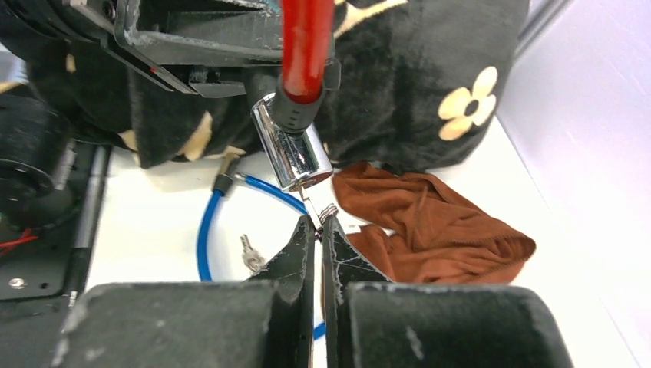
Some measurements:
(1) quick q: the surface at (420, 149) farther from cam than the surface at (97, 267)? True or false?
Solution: True.
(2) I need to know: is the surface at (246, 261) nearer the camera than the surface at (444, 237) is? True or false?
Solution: True.
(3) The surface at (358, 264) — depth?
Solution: 9.0 cm.
